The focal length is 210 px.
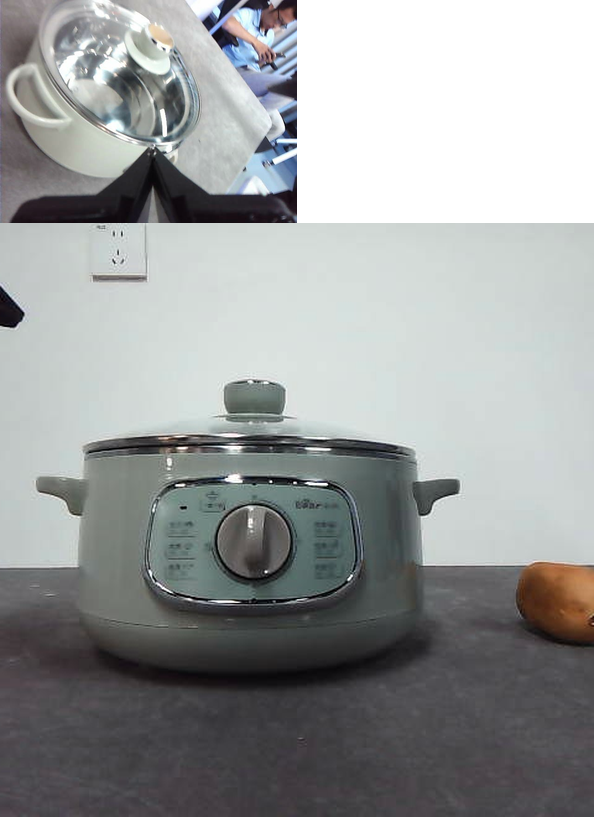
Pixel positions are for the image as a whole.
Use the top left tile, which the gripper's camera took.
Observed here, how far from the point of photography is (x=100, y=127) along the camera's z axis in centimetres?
21.2

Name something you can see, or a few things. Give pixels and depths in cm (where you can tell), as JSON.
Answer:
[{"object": "seated person", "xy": [253, 32]}, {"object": "pot", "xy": [83, 139], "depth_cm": 22.4}]

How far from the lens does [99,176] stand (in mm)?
282

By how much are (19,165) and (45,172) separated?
3.3 centimetres

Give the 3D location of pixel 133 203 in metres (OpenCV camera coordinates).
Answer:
(-0.006, 0.031, 0.072)

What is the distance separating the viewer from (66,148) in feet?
0.793

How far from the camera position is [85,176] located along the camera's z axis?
1.029 ft

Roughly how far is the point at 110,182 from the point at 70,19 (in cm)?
24.3

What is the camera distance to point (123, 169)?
26.7cm

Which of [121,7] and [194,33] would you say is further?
[194,33]

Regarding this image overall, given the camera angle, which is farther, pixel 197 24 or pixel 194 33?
pixel 197 24

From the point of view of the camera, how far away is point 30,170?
27.7cm

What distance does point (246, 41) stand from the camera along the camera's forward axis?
140.6 centimetres

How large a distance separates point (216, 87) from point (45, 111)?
0.602 meters

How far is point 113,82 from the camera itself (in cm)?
40.0

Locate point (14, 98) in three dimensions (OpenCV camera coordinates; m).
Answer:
(-0.124, -0.012, 0.190)

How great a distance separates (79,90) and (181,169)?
250 mm

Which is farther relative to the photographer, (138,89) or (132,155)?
(138,89)
